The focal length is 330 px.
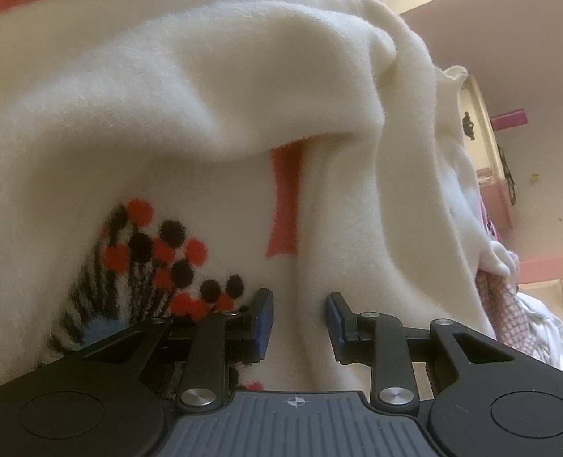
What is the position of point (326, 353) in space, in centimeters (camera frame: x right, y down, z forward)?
(2.1, 6.0, 15.3)

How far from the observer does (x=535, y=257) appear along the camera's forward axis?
1089 millimetres

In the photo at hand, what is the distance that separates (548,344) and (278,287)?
2.508ft

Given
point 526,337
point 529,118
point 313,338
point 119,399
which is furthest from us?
point 529,118

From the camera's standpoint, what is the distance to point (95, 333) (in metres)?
0.092

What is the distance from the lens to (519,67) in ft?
3.682

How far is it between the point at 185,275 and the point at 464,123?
4.435 feet

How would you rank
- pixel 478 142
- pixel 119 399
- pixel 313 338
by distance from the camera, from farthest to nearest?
pixel 478 142 > pixel 313 338 > pixel 119 399

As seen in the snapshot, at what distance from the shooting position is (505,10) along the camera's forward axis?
3.159 feet

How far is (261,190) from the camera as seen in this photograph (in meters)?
0.160

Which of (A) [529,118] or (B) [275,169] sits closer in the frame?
(B) [275,169]

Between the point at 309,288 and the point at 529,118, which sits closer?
the point at 309,288

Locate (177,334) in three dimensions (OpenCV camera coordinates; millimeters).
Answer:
(-33, 33, 100)

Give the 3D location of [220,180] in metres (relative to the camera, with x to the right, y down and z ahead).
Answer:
(-0.026, -0.021, 0.142)

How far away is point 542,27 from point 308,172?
159.1 centimetres

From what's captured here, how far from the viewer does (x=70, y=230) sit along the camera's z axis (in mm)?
87

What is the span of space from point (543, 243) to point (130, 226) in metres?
1.528

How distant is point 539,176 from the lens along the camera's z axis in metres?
1.221

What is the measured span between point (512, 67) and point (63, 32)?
167.0cm

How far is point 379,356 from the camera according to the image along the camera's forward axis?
0.265 feet

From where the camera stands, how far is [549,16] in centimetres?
87.5

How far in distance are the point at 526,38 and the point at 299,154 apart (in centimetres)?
156.0

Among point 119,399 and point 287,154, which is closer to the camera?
point 119,399
